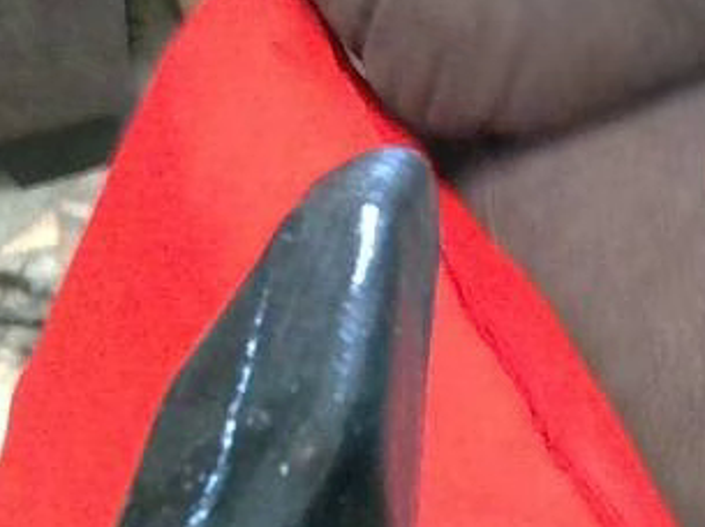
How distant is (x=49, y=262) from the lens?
97.7 cm

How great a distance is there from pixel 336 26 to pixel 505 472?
0.718 feet

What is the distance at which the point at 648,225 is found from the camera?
319 mm

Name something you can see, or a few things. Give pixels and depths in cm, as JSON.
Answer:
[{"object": "red pillow", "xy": [119, 324], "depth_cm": 37.5}]

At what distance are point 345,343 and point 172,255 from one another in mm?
283

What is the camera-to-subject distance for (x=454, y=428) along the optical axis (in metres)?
0.23

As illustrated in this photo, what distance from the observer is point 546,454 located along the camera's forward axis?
225mm

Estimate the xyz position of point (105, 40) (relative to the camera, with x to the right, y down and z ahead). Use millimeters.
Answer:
(-244, -223, 948)

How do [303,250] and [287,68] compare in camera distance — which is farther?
[287,68]

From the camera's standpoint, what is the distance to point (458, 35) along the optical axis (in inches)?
13.66

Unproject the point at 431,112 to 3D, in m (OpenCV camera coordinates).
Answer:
(0.032, -0.060, 0.367)

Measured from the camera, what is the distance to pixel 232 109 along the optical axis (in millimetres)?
359

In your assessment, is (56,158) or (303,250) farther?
(56,158)

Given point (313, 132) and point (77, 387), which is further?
point (77, 387)

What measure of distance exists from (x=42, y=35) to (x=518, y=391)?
811mm

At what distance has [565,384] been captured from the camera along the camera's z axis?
0.25 meters

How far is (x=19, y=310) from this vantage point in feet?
3.08

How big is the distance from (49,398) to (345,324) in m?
0.41
